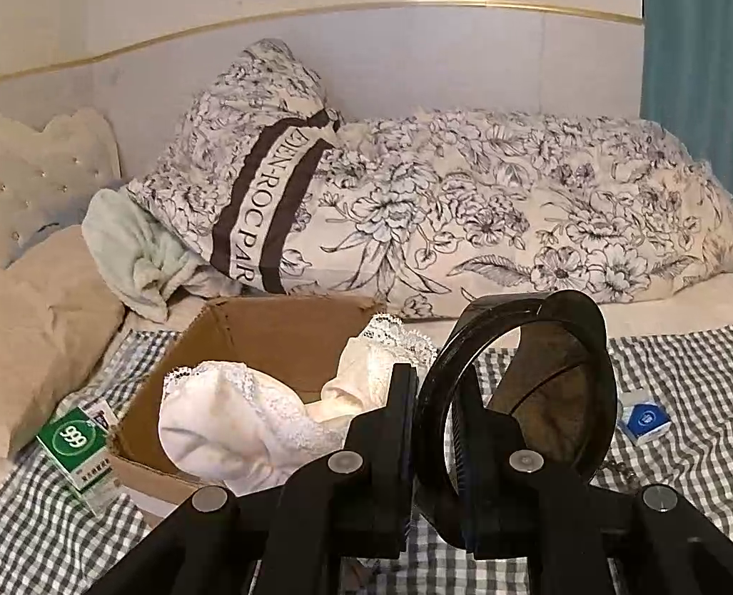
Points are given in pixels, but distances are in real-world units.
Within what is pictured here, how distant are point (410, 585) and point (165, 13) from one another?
5.859 feet

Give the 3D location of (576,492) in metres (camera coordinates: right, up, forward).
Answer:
(0.036, -0.036, 0.068)

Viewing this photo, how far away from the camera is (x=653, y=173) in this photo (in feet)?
2.411

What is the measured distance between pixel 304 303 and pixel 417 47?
41.01 inches

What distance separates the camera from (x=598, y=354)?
106 millimetres

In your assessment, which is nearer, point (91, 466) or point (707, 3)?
point (91, 466)

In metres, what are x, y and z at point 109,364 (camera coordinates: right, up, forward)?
(-0.443, -0.120, 0.657)

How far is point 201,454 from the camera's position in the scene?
0.102 m

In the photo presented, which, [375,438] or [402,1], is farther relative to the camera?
[402,1]

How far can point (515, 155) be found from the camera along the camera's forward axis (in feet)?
2.731

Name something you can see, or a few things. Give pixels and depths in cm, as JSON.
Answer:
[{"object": "small blue-and-white box", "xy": [644, 420], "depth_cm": 43.8}, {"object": "rolled floral duvet", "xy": [484, 220], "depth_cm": 69.1}, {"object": "green-and-white medicine box", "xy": [81, 449], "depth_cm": 40.3}, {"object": "open cardboard box", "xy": [277, 334], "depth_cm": 54.2}]

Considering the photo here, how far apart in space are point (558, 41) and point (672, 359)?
104.5 centimetres

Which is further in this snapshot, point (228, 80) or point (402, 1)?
point (402, 1)

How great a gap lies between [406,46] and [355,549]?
1.385 meters

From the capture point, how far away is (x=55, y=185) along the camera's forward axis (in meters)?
1.234

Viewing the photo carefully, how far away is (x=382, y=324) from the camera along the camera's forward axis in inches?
6.50

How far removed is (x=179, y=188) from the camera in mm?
759

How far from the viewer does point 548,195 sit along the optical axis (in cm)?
75.3
